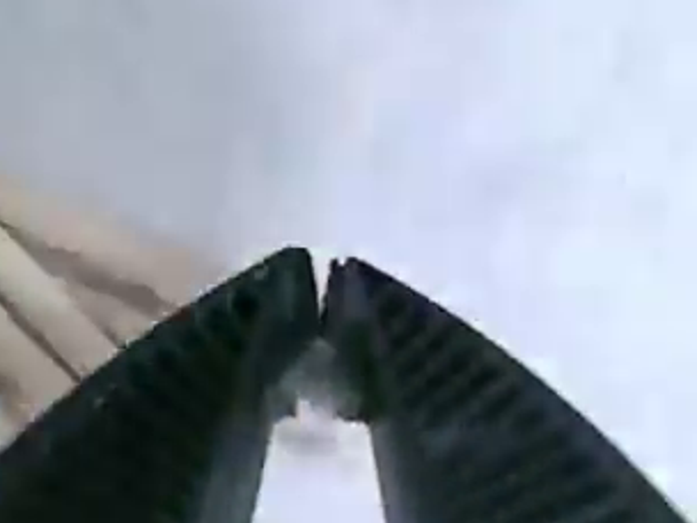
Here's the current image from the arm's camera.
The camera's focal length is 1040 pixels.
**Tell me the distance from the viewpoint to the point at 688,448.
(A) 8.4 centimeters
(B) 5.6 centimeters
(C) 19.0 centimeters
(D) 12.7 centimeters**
C

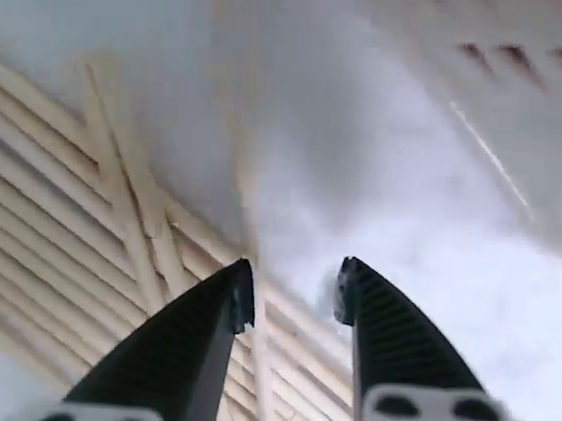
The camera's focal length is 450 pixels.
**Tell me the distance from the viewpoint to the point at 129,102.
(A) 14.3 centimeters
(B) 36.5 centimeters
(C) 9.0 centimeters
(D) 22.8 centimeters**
A

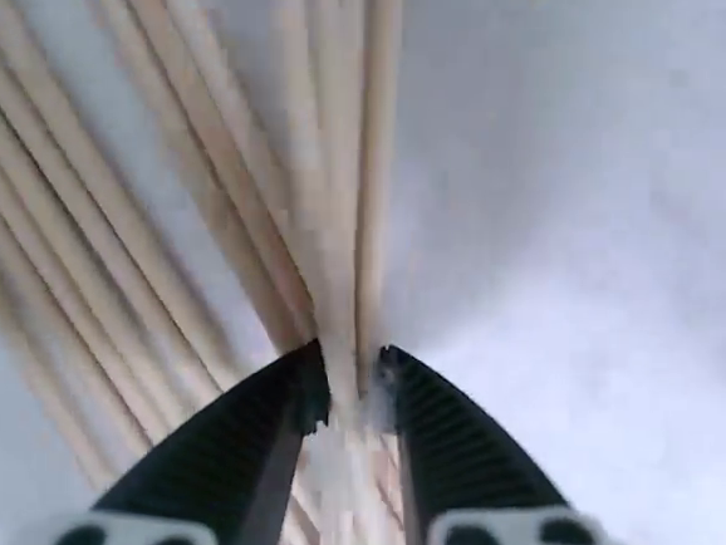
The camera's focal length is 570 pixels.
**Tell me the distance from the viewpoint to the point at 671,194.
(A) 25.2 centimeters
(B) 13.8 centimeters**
B

